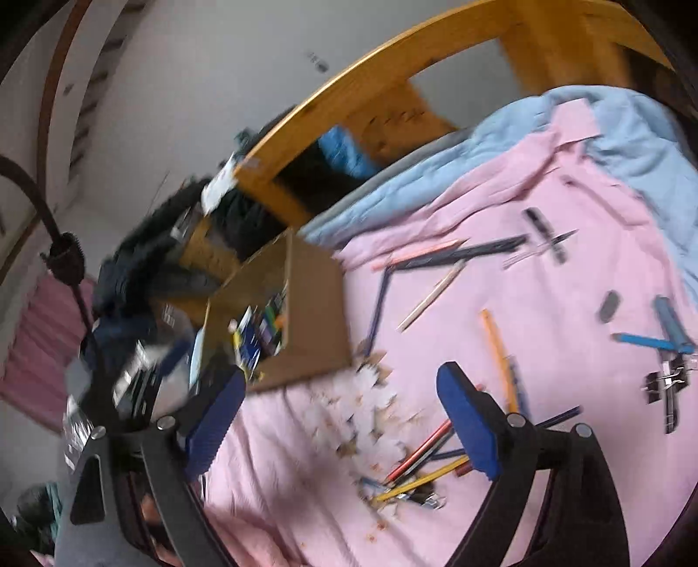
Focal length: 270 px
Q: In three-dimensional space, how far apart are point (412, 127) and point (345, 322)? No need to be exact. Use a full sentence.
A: A straight line from point (412, 127) to point (345, 322) would be 29 centimetres long.
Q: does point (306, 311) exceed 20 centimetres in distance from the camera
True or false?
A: true
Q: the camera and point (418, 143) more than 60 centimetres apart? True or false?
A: false
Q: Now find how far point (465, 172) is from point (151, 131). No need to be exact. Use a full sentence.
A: The actual distance between point (151, 131) and point (465, 172) is close to 261 centimetres.
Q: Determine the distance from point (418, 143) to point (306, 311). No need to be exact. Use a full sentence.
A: Going straight from point (418, 143) to point (306, 311) covers 27 centimetres.
